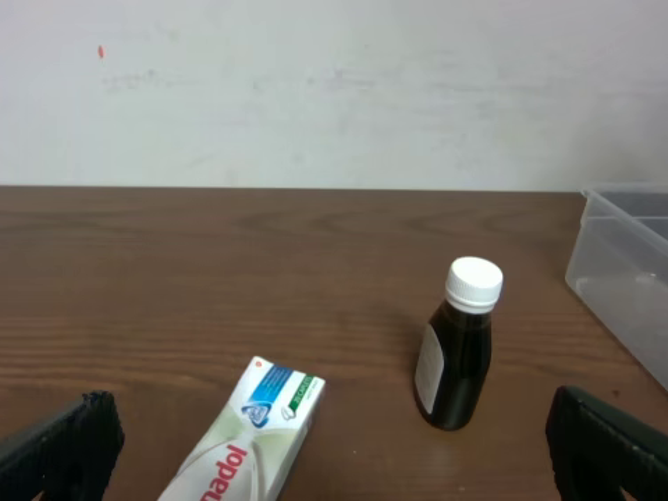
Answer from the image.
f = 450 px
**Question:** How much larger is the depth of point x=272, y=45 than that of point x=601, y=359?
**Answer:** 16.4 centimeters

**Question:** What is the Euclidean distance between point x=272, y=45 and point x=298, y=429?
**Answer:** 44.0 centimeters

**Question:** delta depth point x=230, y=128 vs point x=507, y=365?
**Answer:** 22.1 centimeters

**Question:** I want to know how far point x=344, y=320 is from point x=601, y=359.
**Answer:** 20.9 centimeters

